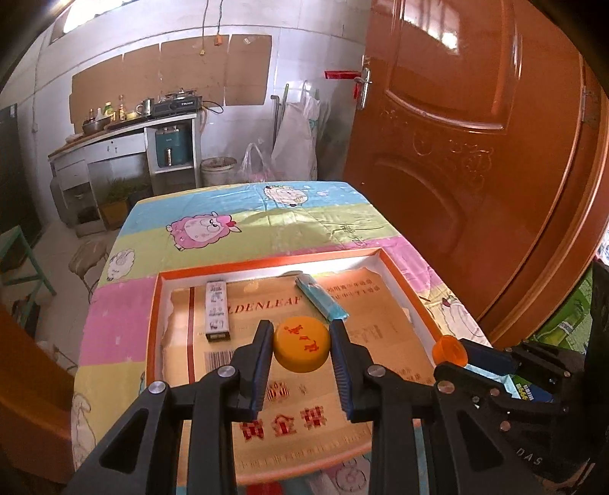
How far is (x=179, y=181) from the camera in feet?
4.638

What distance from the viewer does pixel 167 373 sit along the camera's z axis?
0.180 m

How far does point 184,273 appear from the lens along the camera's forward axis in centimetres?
25.2

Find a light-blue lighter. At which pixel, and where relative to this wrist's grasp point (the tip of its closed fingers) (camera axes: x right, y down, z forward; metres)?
[322,301], offset (0.022, 0.004, 0.129)

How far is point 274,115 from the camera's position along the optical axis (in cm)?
163.0

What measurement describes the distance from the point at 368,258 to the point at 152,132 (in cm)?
155.8

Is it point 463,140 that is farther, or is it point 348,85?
point 348,85

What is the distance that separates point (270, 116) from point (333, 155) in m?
0.721

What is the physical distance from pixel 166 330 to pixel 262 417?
137 mm

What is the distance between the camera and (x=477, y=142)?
1.289 feet

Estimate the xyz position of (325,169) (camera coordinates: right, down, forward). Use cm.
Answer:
(15.3, -65.6, 148.2)

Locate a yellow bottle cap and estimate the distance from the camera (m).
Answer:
(302, 345), 0.108 m

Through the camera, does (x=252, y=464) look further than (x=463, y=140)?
No

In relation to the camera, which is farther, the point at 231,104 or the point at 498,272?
the point at 231,104

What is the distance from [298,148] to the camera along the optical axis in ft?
4.061

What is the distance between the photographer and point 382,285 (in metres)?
0.302

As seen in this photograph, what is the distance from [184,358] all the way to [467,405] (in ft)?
0.746

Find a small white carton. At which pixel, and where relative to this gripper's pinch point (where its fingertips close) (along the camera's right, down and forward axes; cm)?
[217,310], offset (-9.0, 1.2, 10.2)

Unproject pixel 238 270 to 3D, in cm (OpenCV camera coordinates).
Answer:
(-7.7, 0.5, 27.4)

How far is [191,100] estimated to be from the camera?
1010 mm
